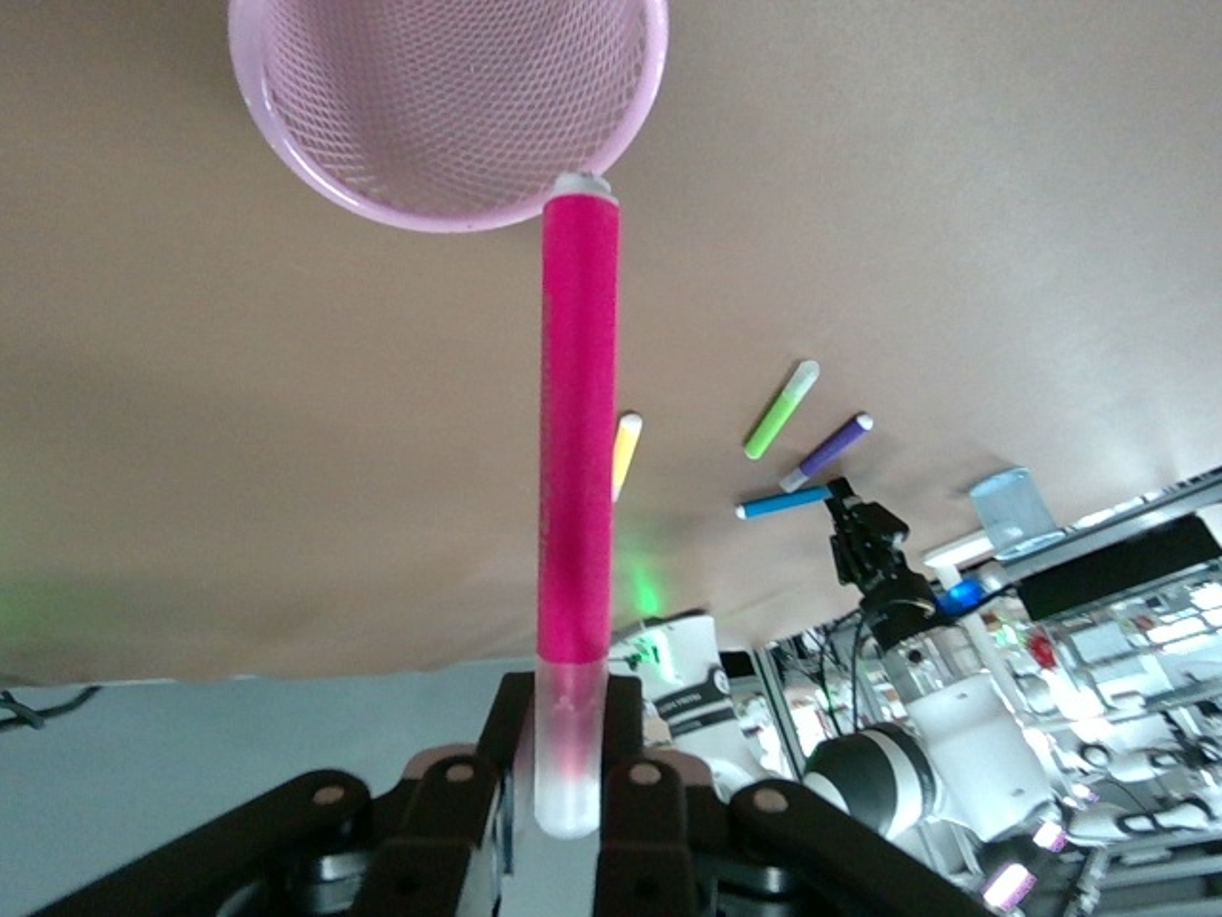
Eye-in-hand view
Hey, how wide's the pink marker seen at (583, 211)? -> about 0.013 m
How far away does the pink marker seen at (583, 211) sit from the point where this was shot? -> about 0.126 m
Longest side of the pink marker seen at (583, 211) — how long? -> about 0.123 m
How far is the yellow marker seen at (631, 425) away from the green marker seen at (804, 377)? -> about 0.130 m
